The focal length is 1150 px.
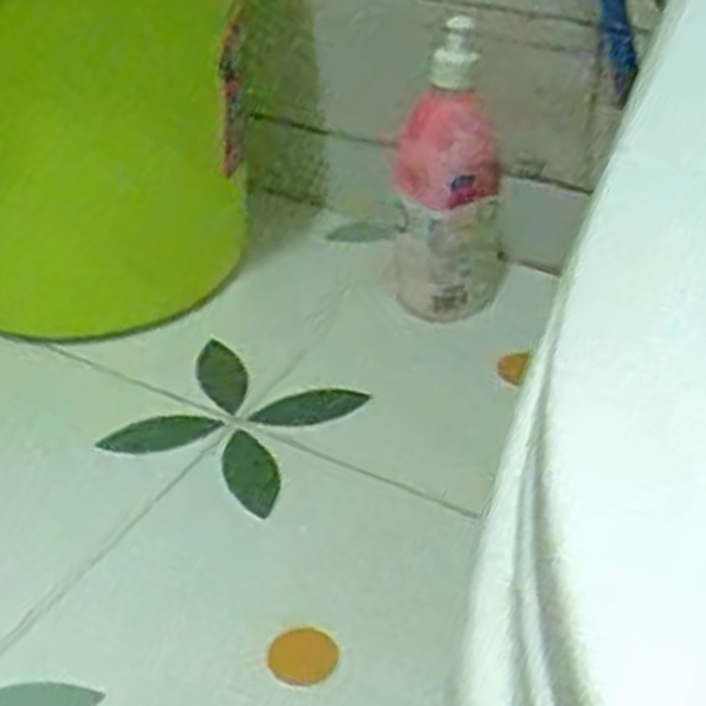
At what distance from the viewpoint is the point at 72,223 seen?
890 mm

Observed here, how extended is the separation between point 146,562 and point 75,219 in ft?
1.015

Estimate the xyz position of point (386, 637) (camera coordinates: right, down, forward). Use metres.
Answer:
(0.019, 0.160, 0.645)

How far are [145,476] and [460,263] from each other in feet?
0.938

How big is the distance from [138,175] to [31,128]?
9.1 cm

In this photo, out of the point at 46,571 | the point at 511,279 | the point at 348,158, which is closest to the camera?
the point at 46,571

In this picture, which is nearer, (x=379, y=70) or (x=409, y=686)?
(x=409, y=686)

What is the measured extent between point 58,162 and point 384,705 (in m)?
0.483

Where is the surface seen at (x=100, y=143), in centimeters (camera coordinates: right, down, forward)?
(-18.7, -15.5, 85.8)

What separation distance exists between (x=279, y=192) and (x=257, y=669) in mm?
503

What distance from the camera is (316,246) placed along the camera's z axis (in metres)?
0.947

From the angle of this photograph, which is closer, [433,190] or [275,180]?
[433,190]

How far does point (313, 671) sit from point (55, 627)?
158 mm

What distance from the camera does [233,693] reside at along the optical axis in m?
0.626

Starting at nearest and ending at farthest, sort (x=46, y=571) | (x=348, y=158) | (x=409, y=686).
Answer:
(x=409, y=686)
(x=46, y=571)
(x=348, y=158)

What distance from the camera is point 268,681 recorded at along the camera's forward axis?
2.077 feet

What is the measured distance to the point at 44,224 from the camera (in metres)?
0.894

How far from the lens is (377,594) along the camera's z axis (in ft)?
2.202

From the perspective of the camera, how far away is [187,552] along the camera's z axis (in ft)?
2.338

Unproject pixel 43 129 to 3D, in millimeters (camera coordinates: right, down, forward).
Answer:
(-231, -167, 863)

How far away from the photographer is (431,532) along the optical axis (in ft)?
2.352

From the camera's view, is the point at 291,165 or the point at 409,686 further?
the point at 291,165

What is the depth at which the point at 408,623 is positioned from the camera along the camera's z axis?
650 millimetres
